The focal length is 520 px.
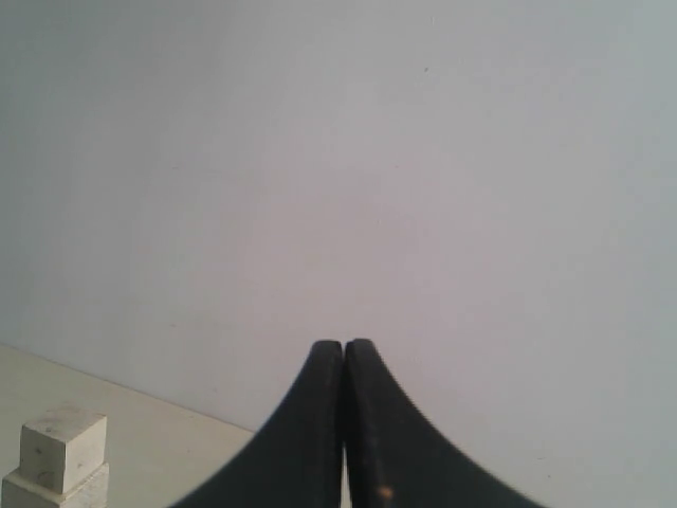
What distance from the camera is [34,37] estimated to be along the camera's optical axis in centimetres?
78.1

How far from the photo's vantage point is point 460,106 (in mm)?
599

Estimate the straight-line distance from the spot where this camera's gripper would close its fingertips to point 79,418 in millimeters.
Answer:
335

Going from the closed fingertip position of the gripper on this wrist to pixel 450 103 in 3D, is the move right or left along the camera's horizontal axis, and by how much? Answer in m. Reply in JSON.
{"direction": "right", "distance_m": 0.129}

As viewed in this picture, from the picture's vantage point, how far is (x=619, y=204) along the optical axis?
22.18 inches

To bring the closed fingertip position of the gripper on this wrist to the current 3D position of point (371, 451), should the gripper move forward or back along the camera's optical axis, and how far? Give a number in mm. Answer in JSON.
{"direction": "back", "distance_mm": 46}

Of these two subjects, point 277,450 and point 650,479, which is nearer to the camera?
point 277,450

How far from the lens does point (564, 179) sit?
57.7 centimetres

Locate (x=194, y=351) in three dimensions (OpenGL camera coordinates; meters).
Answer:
(-0.213, -0.176, -0.783)

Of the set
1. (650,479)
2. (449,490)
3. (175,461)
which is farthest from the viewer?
(175,461)

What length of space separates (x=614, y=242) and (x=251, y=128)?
0.456 metres

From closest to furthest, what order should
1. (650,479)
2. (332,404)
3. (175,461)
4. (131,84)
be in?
(332,404) < (650,479) < (175,461) < (131,84)

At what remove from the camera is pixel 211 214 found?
0.733m

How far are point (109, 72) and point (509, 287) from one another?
61.6 centimetres

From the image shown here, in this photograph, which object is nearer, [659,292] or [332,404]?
[332,404]

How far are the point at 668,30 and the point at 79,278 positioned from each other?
0.844m

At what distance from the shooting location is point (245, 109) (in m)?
0.688

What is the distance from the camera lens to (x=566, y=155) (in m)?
0.572

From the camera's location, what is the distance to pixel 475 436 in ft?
2.166

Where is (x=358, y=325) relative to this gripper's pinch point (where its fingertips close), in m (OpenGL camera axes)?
(0.026, -0.087, -0.567)

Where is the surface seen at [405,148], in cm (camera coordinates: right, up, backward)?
(8.3, 10.3, -62.8)

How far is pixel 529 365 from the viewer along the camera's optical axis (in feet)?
2.045

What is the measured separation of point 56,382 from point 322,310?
44.9cm

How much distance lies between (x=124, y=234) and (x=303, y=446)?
2.564 feet

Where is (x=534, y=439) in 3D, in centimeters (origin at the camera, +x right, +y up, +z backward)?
(23.9, -24.9, -63.6)

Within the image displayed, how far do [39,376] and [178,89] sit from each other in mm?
500

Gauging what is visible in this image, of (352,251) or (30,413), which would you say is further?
(30,413)
